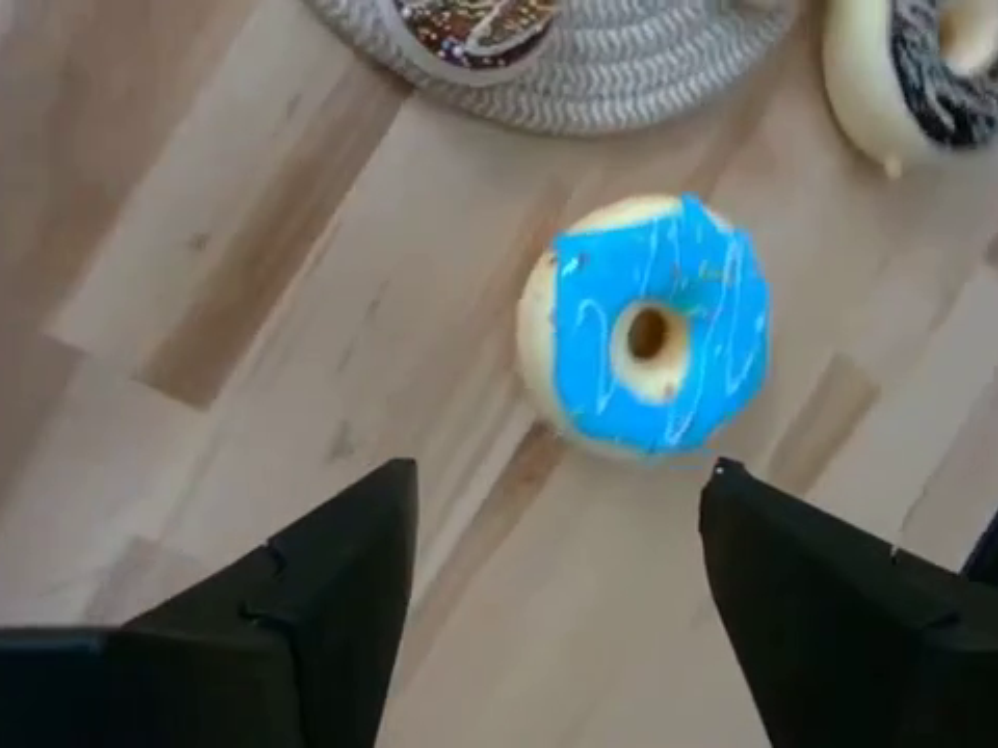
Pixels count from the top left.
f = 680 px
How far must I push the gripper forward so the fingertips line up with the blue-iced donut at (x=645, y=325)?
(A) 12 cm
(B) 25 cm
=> (A)
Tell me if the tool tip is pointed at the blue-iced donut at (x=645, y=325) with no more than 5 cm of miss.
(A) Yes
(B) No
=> (A)
